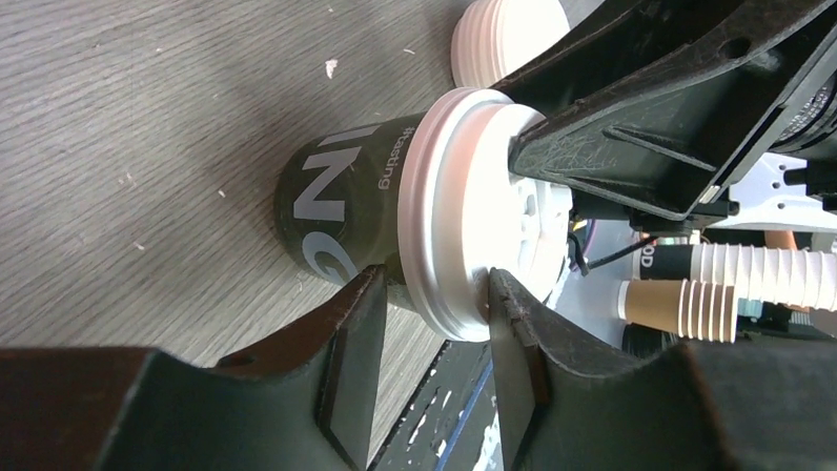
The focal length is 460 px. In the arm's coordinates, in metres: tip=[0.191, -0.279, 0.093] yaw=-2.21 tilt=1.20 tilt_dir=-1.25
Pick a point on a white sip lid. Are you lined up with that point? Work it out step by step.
White sip lid: pixel (483, 218)
Going straight down, the gripper lands at: (320, 265)
Offset right in the image: about 0.001 m
Offset up in the image: about 0.018 m
Image right, in the arm's axes = (cos(yaw), sin(yaw)) = (cos(-2.21), sin(-2.21)) = (-0.597, -0.803)
Image up, in the arm's axes = (-sin(yaw), cos(yaw)) = (0.803, -0.597)
Move = offset right * image right + offset up * image up = 0.001 * (-0.597, -0.803) + 0.018 * (0.803, -0.597) = (0.014, -0.012) m
New position = tip + move = (0.191, -0.279) + (0.014, -0.012) = (0.205, -0.291) m
Length of the move = sqrt(0.014^2 + (-0.012)^2) = 0.018 m
Lined up (within 0.02 m)? 0.018 < 0.02, so yes
